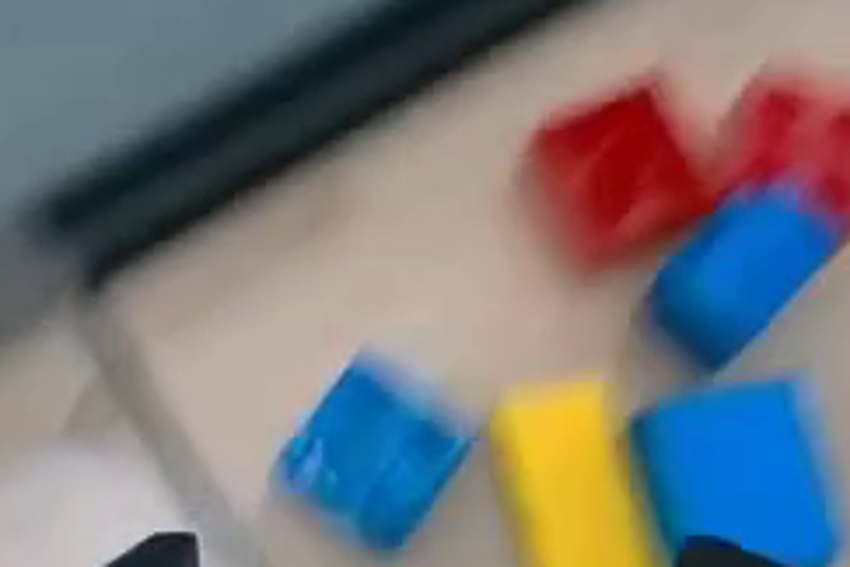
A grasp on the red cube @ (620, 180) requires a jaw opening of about three centimetres.
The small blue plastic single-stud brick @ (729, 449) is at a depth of twenty-three centimetres.
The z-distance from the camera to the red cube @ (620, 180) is twenty-five centimetres.
